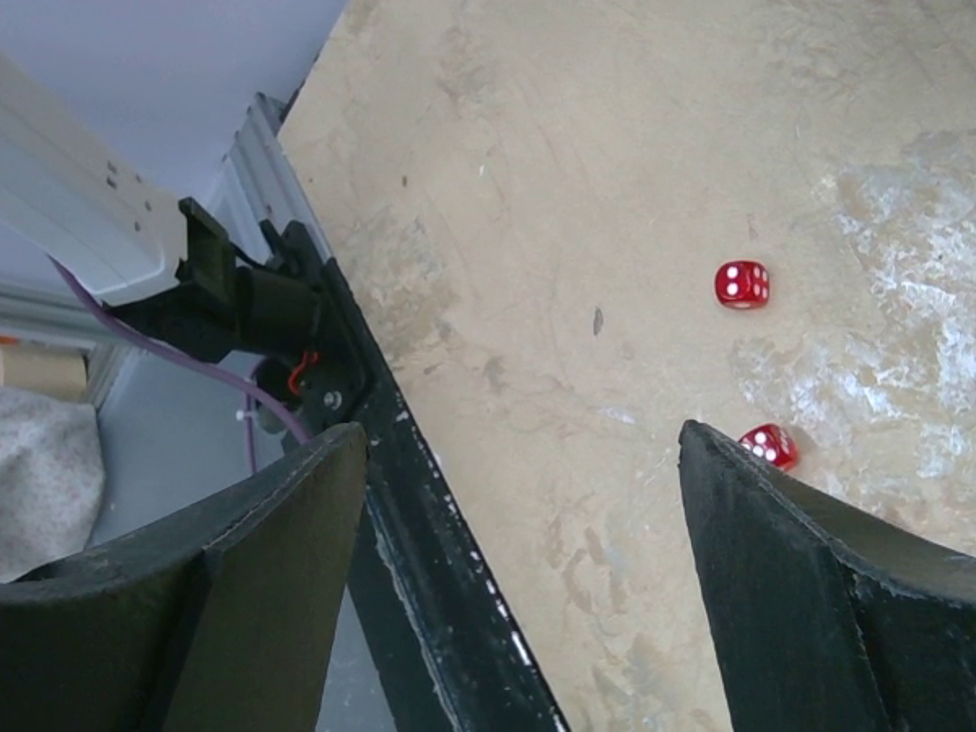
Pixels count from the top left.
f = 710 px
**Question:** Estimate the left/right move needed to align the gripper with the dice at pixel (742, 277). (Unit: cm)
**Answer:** About 9.4 cm to the right, I think.

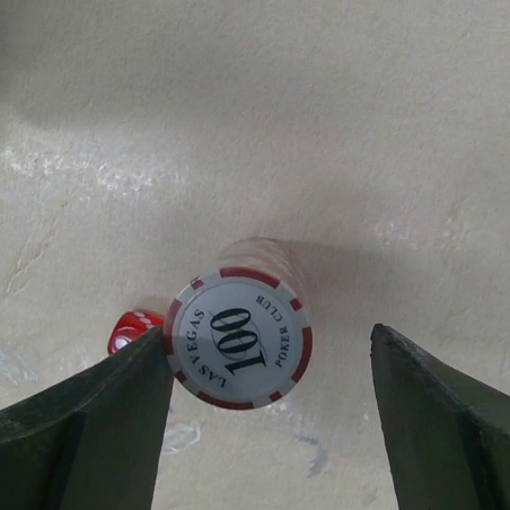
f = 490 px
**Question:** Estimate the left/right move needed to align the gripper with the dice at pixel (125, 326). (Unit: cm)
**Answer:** About 5.5 cm to the left, I think.

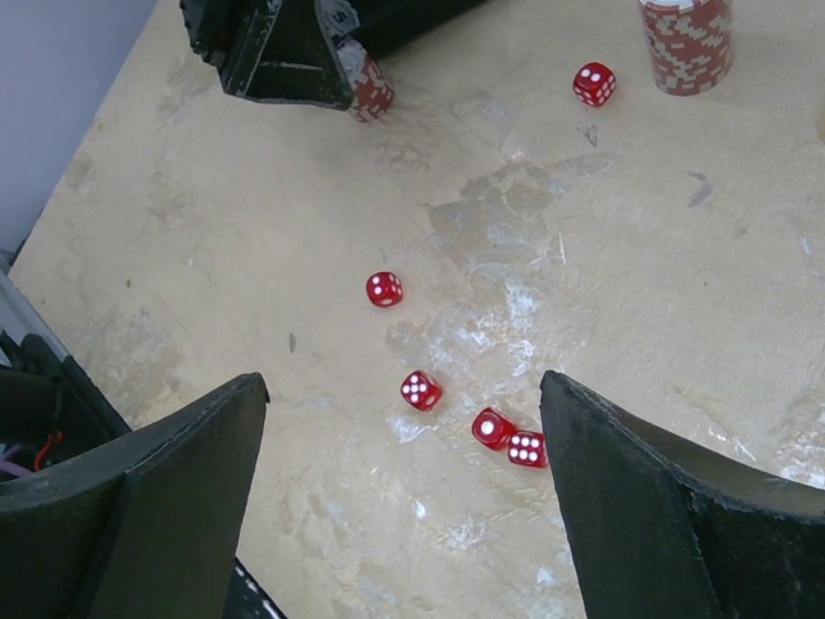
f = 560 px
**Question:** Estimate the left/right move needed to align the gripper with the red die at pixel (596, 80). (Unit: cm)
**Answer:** About 11.2 cm to the right, I think.

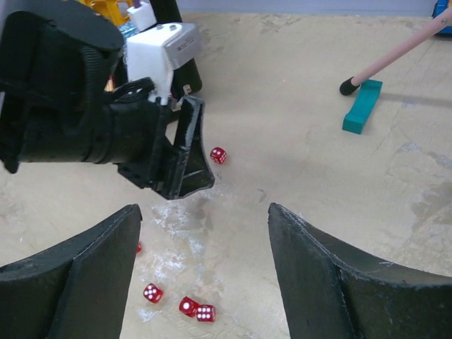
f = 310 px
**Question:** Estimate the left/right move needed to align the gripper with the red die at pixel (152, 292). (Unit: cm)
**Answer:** About 6.1 cm to the left, I think.

